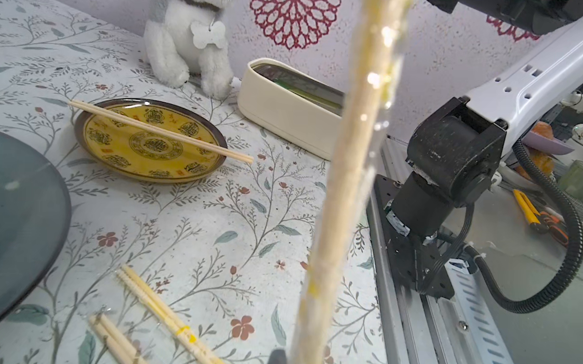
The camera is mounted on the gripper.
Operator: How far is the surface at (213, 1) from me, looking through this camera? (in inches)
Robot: 17.2
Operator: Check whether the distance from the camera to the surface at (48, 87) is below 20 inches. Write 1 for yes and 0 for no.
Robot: 1
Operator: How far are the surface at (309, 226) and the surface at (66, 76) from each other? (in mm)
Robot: 366
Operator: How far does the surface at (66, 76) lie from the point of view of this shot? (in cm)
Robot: 41.3
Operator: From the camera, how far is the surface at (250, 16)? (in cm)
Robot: 60.0
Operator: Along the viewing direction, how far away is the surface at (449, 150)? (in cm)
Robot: 30.4
